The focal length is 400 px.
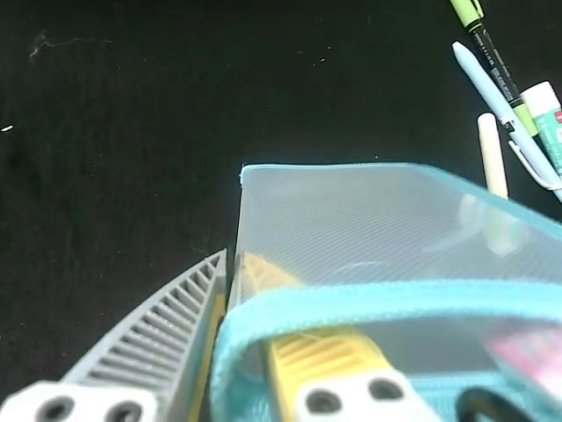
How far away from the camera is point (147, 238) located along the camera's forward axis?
287 millimetres

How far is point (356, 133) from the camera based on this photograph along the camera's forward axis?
0.319 meters

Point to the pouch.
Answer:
(369, 228)

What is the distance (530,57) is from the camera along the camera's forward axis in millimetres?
330

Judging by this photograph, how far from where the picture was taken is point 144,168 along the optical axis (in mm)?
294

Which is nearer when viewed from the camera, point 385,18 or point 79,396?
point 79,396

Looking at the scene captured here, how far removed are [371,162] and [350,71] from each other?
7.6 cm

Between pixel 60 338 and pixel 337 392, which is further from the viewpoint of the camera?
pixel 60 338

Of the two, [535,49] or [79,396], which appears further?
[535,49]

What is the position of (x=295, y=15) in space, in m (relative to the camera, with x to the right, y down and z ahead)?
(0.019, -0.152, 0.322)

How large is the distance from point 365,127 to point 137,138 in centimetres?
17.7

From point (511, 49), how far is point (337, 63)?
0.145 meters

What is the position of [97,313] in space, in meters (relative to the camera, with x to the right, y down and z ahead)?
(-0.118, 0.073, 0.274)

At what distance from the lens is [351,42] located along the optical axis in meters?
0.326

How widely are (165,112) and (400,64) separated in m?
0.192

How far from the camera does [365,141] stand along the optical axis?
0.318 metres

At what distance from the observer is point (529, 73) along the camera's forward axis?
32.8cm

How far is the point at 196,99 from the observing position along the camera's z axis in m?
0.308
